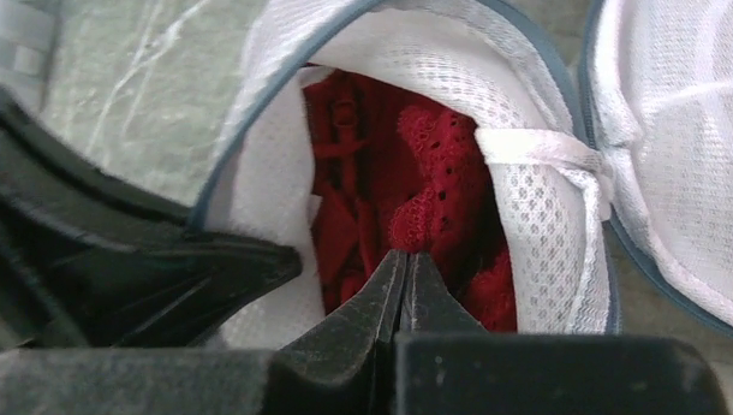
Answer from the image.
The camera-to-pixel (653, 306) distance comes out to 0.187 m.
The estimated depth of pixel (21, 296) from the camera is 0.151 m.
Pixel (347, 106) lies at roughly 0.194 m from the camera.
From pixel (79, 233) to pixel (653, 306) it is 0.194 m.
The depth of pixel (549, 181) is 0.133 m.
